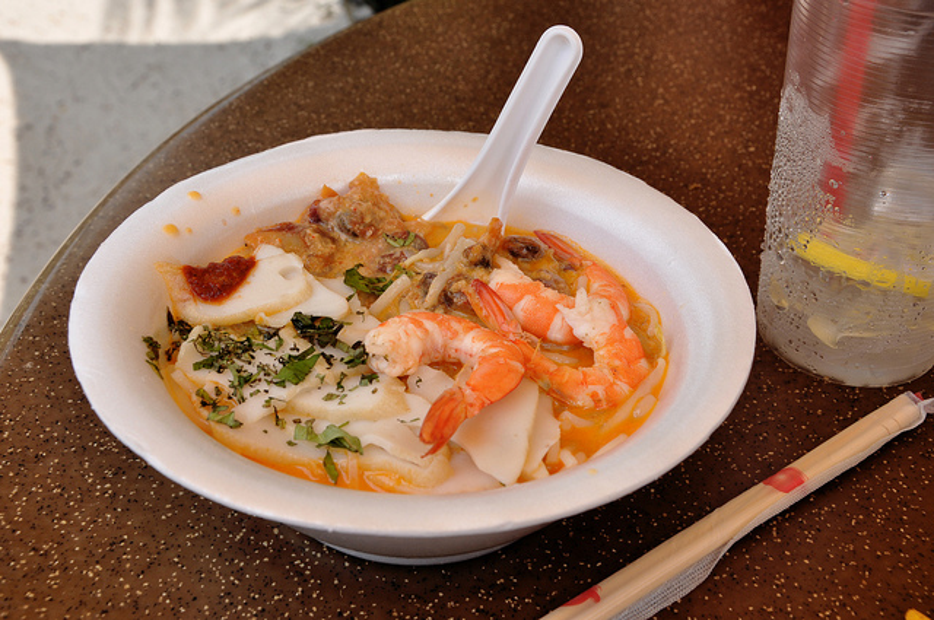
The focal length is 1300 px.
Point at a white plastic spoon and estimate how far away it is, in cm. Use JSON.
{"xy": [514, 132], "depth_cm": 37.4}
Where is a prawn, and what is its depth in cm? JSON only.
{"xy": [591, 331], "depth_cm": 33.2}
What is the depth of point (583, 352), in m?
0.34
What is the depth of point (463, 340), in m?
0.32
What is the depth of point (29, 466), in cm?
33.4
